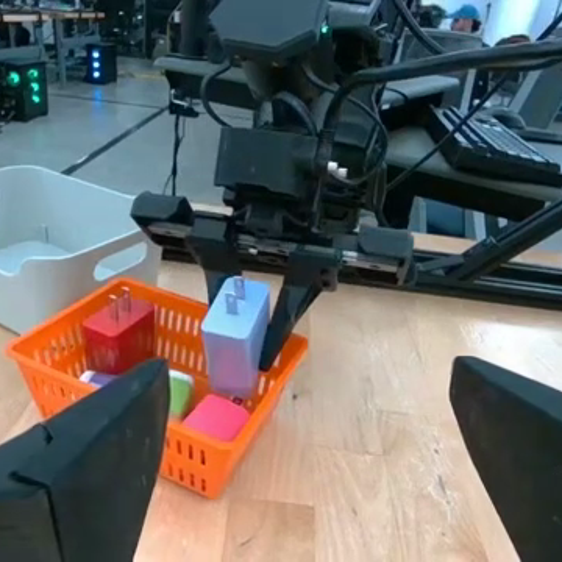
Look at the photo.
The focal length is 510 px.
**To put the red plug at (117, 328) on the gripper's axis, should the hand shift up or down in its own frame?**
Down.

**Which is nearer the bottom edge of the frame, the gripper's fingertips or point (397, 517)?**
Point (397, 517).

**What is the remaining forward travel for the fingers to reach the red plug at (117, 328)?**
Around 19.7 centimeters.

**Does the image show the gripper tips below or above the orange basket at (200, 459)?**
Above.

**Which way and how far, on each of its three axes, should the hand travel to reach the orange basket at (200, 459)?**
Left by 4.3 centimeters; down by 12.0 centimeters; forward by 12.1 centimeters.

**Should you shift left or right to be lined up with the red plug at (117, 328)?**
Left.

